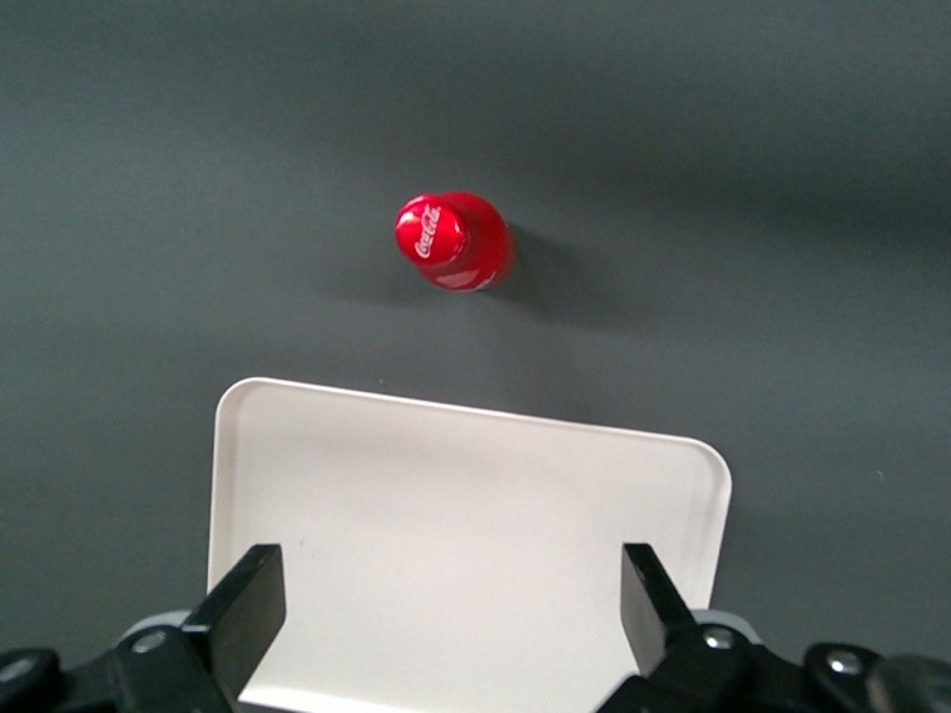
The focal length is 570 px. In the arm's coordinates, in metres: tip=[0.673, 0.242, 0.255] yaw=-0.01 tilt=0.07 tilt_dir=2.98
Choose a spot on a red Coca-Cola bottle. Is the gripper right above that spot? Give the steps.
Red Coca-Cola bottle: at (453, 236)
Going straight down, the gripper lands at: (498, 387)
Offset right in the picture ≈ -0.005 m
Offset up in the picture ≈ 0.092 m
Picture right, in the arm's axes = (cos(yaw), sin(yaw)) = (cos(-0.01), sin(-0.01)) = (1.000, -0.010)
Picture up, in the arm's axes = (-sin(yaw), cos(yaw)) = (0.010, 1.000)
Move = offset right × picture right + offset up × picture up = -0.005 × (1.000, -0.010) + 0.092 × (0.010, 1.000) = (-0.004, 0.092) m
Target = tip + move = (0.673, 0.242) + (-0.004, 0.092) = (0.669, 0.334) m
Distance to move = √((-0.004)² + 0.092²) = 0.092 m
Lined up (within 0.02 m)? 0.092 ≥ 0.02, so no
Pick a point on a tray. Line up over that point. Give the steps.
Tray: at (450, 535)
Going straight down, the gripper lands at: (498, 387)
Offset right in the picture ≈ -0.038 m
Offset up in the picture ≈ -0.114 m
Picture right, in the arm's axes = (cos(yaw), sin(yaw)) = (cos(-0.01), sin(-0.01)) = (1.000, -0.010)
Picture up, in the arm's axes = (-sin(yaw), cos(yaw)) = (0.010, 1.000)
Move = offset right × picture right + offset up × picture up = -0.038 × (1.000, -0.010) + (-0.114) × (0.010, 1.000) = (-0.039, -0.114) m
Target = tip + move = (0.673, 0.242) + (-0.039, -0.114) = (0.634, 0.128) m
Distance to move = √((-0.039)² + (-0.114)²) = 0.120 m
Already lined up (within 0.02 m)? 0.120 ≥ 0.02, so no
